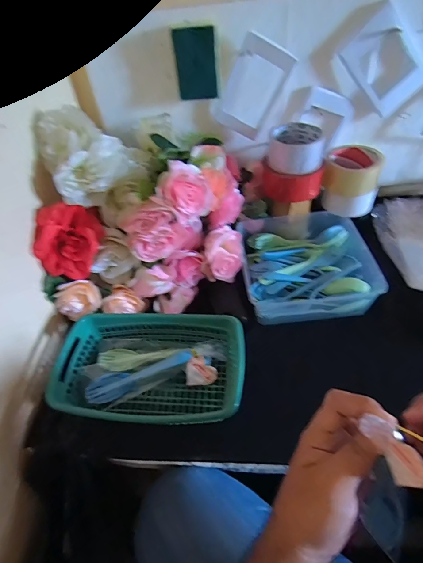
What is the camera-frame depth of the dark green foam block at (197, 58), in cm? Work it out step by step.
Opposite edges: (191, 26), (196, 100)
Actual size parallel to the image plane ≈ 11.7 cm
Apparent size = √((196 - 191)² + (100 - 26)²) = 74 px
Focal length ≈ 330 px
Distance from the camera = focal length · actual size / apparent size = 330 · 11.7 / 74 = 52.2 cm
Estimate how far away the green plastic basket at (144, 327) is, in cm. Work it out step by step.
Opposite edges: (52, 368), (245, 372)
Actual size parallel to the image plane ≈ 26.8 cm
Apparent size = √((245 - 52)² + (372 - 368)²) = 193 px
Distance from the camera = focal length · actual size / apparent size = 330 · 26.8 / 193 = 45.8 cm
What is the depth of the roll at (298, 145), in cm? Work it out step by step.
Opposite edges: (266, 153), (325, 153)
Actual size parallel to the image plane ≈ 10.0 cm
Apparent size = 325 - 266 = 59 px
Distance from the camera = focal length · actual size / apparent size = 330 · 10.0 / 59 = 55.9 cm
